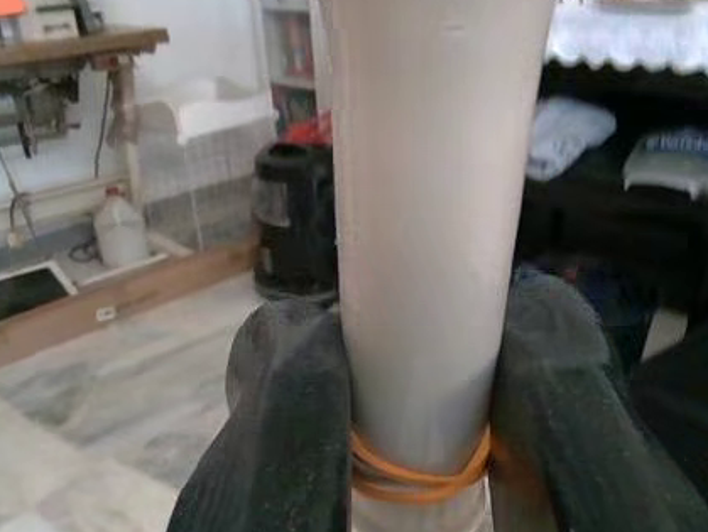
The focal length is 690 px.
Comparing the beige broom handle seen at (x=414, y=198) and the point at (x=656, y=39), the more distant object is the point at (x=656, y=39).
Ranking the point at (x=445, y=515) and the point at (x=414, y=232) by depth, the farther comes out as the point at (x=445, y=515).
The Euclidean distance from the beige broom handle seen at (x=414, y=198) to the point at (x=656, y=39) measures 55 inches.
